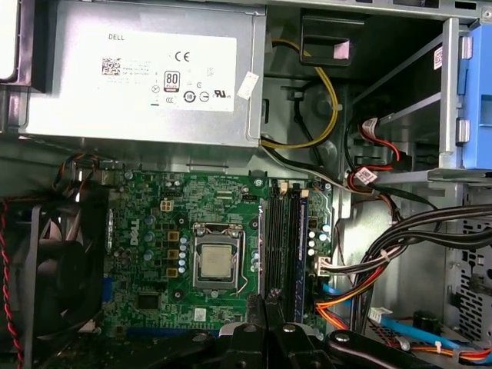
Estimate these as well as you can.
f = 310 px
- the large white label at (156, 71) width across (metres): 0.042
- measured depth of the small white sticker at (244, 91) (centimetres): 17.3
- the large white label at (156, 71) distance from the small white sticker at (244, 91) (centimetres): 5.1
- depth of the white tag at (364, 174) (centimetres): 24.7
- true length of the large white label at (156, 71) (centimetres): 7.5
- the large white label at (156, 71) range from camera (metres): 0.171
